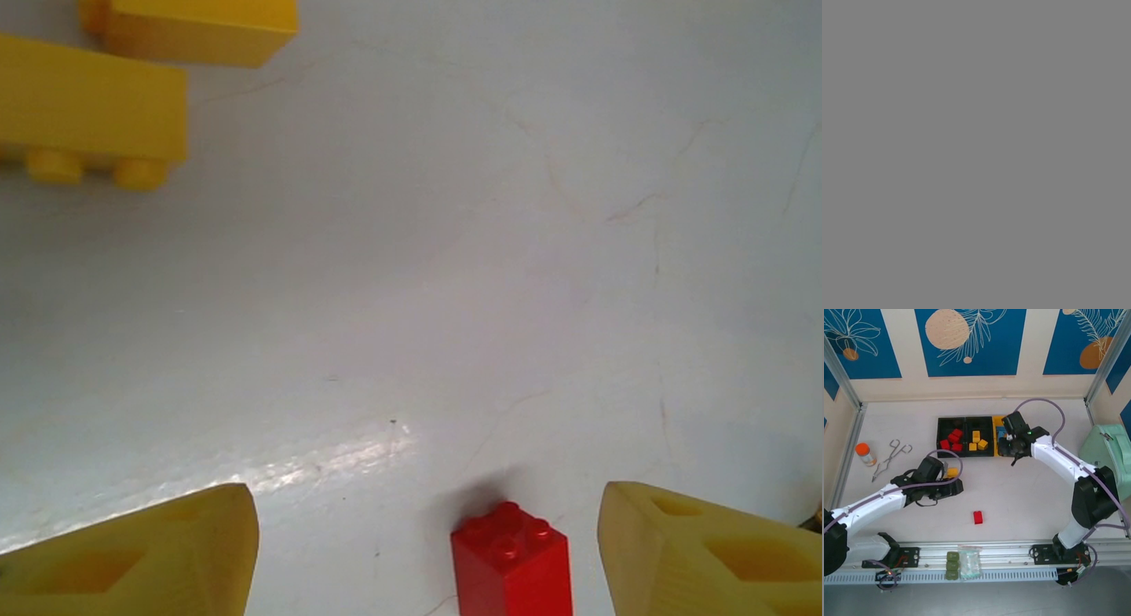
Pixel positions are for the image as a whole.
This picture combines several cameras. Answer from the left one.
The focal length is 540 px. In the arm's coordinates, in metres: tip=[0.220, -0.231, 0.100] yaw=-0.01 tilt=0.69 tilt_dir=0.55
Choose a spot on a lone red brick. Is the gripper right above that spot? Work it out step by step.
Lone red brick: at (514, 607)
Spot straight below the gripper: (267, 403)
Gap right in the image ≈ 0.074 m
Gap up in the image ≈ -0.078 m
Image right, in the arm's axes = (cos(yaw), sin(yaw)) = (cos(-0.01), sin(-0.01)) = (1.000, -0.010)
Image up, in the arm's axes = (-sin(yaw), cos(yaw)) = (0.010, 1.000)
Move = gap right × image right + gap up × image up = 0.074 × (1.000, -0.010) + (-0.078) × (0.010, 1.000) = (0.073, -0.079) m
New position = tip + move = (0.220, -0.231) + (0.073, -0.079) = (0.293, -0.310) m
Distance to move = √(0.073² + (-0.079)²) = 0.108 m
Lined up (within 0.02 m)? 0.108 ≥ 0.02, so no
